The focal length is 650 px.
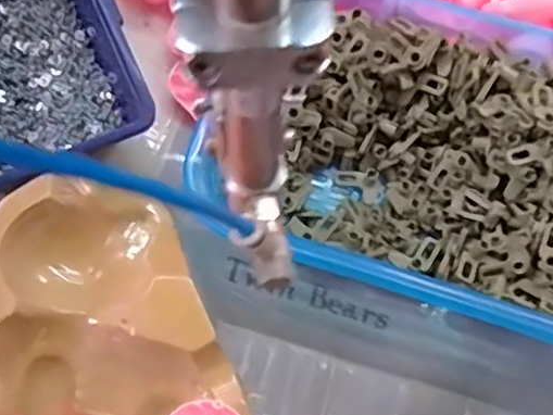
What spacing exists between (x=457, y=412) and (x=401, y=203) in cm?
12.7

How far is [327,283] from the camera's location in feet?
1.339

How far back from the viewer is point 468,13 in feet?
1.407

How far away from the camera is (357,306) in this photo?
1.334 ft

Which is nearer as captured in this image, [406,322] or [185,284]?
[185,284]

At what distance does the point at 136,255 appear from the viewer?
0.373 metres

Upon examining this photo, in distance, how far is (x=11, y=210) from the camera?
1.148 ft

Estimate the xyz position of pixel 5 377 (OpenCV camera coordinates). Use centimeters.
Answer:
(-14.8, 9.3, 34.0)

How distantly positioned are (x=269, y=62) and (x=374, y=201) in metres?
0.311

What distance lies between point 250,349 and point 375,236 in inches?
3.98

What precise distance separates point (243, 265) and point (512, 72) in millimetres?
193

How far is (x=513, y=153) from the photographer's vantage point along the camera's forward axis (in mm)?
398

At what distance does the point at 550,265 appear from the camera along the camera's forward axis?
0.384 m

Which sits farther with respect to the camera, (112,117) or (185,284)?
(112,117)

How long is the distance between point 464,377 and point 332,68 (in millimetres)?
200

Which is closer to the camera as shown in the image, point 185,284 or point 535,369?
point 185,284

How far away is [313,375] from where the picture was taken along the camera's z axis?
15.26 inches

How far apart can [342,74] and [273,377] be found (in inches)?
7.30

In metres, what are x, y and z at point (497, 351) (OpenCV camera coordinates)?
(0.132, 0.088, 0.409)

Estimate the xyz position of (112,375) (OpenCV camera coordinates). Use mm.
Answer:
(-92, 94, 352)

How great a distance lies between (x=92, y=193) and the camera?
14.32 inches
